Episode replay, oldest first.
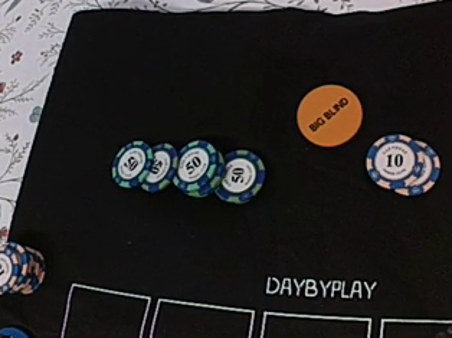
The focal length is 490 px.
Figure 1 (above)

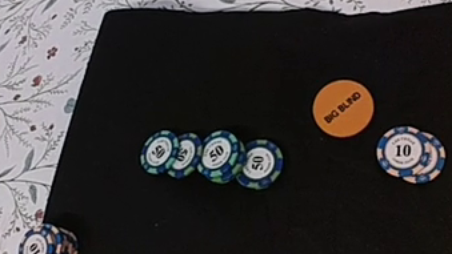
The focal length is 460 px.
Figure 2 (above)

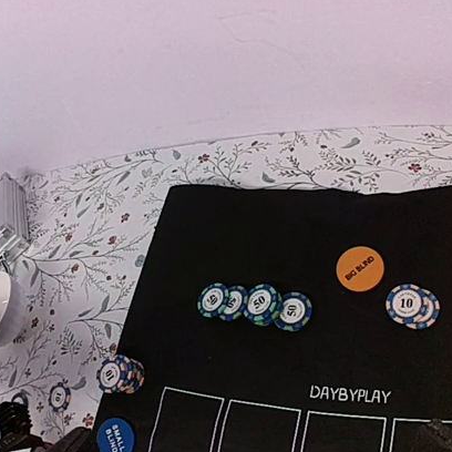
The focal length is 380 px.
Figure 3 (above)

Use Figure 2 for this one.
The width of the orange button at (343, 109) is 49 millimeters.
